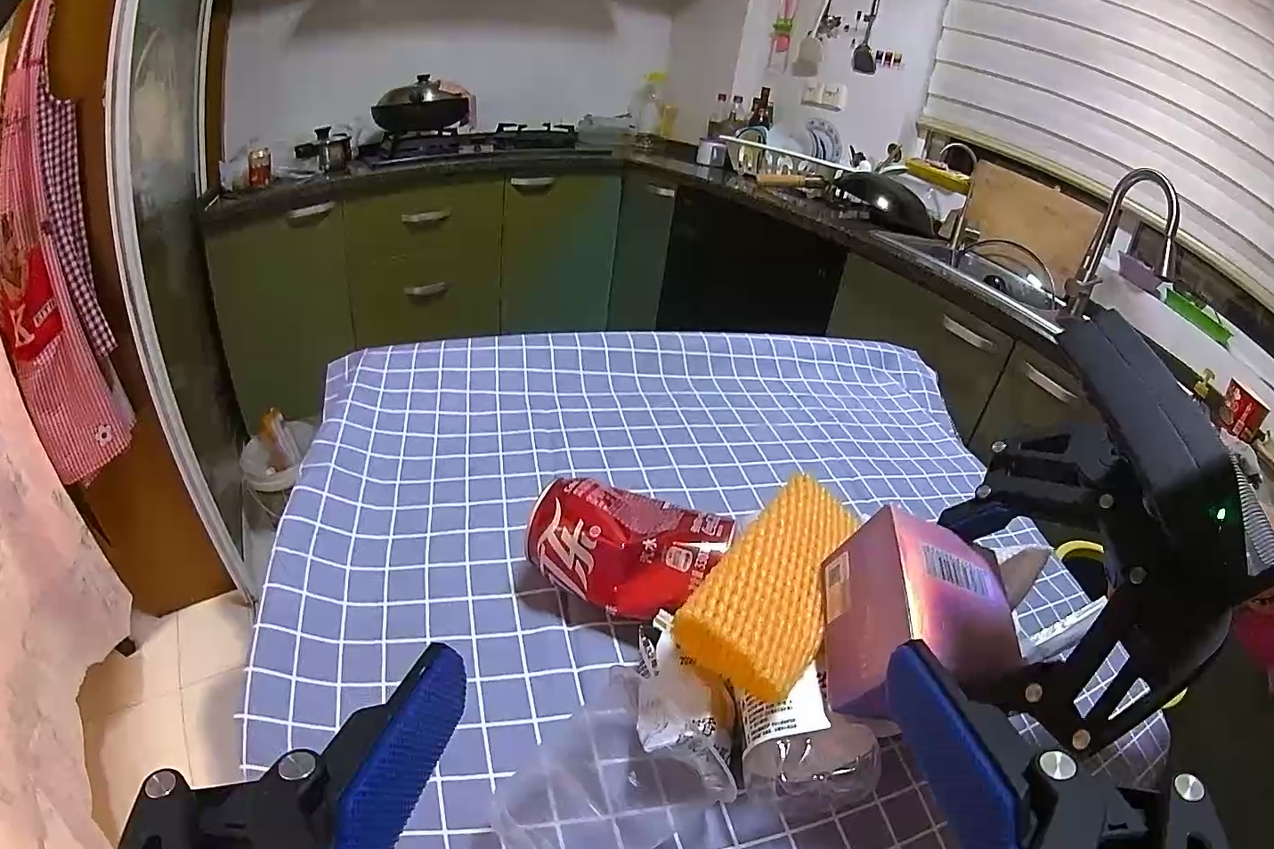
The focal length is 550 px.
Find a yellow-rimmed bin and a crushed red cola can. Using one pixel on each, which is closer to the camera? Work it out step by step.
Yellow-rimmed bin: at (1080, 552), depth ~ 51.0 cm
Crushed red cola can: at (621, 545), depth ~ 27.8 cm
Depths: 27.8 < 51.0
Closer: crushed red cola can
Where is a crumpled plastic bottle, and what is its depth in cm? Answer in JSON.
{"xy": [791, 719], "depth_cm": 21.6}
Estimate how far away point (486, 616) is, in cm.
29.7
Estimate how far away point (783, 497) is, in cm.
29.4
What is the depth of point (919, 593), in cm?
19.6
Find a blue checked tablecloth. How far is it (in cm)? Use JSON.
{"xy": [497, 416], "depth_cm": 43.9}
